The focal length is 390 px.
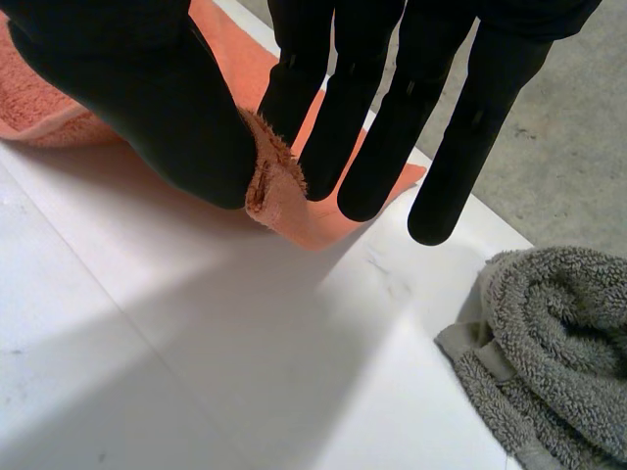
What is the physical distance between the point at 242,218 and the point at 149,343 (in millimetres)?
92

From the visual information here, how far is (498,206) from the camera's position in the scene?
1.897 ft

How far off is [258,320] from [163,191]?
0.084 metres

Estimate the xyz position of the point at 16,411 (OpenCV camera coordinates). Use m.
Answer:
(-0.078, 0.048, 0.102)

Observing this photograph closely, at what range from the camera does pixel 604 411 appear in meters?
0.172

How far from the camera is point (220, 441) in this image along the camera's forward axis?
0.124 meters

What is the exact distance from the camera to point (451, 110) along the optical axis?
574mm

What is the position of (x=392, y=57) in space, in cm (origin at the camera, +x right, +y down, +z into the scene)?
(12.7, -27.0, 59.4)

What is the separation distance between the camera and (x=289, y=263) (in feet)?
0.681

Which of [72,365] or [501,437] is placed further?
[501,437]

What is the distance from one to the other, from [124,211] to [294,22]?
4.39 inches

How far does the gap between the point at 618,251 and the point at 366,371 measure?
518mm

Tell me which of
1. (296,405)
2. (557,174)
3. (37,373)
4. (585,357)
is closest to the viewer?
(37,373)

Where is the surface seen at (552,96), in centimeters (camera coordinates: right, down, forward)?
(32.1, -18.0, 50.8)

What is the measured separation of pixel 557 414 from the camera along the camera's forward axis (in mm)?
190

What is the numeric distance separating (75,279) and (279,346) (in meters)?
0.083

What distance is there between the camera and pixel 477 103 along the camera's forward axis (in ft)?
0.364

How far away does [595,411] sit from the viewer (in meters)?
0.172

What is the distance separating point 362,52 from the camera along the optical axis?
0.401ft

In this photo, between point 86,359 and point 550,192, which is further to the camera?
point 550,192

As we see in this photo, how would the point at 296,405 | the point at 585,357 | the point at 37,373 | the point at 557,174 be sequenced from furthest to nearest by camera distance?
the point at 557,174
the point at 585,357
the point at 296,405
the point at 37,373

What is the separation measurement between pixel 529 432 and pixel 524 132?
1.515 ft

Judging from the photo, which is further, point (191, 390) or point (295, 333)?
point (295, 333)
